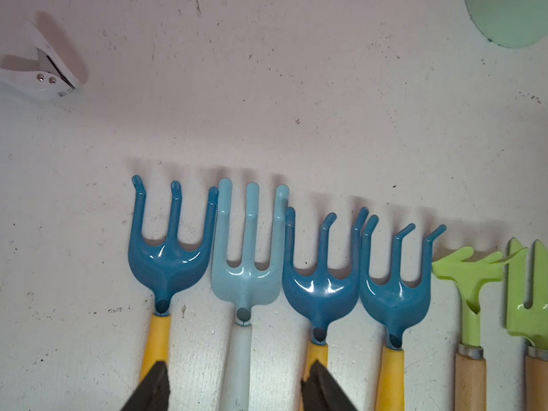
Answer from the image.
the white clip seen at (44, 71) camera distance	21.6 centimetres
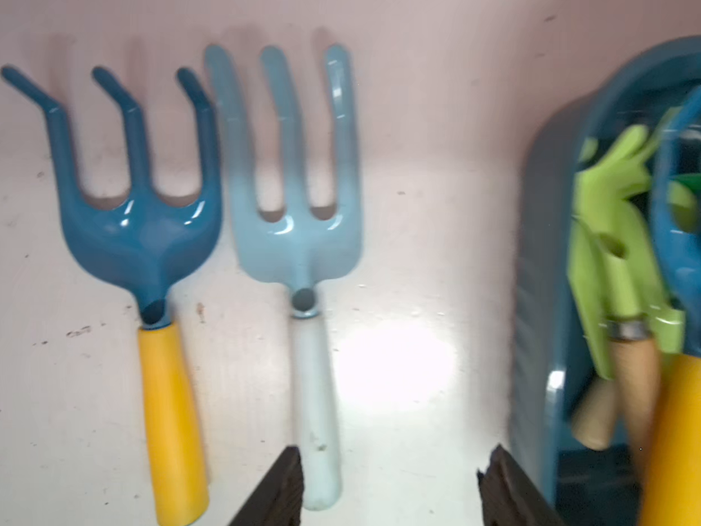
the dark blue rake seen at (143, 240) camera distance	19.0 centimetres
